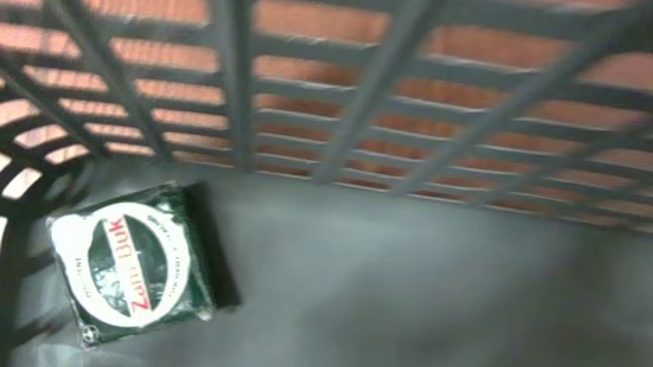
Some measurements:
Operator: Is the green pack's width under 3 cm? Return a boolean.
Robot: False
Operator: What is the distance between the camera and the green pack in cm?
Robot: About 20.4 cm
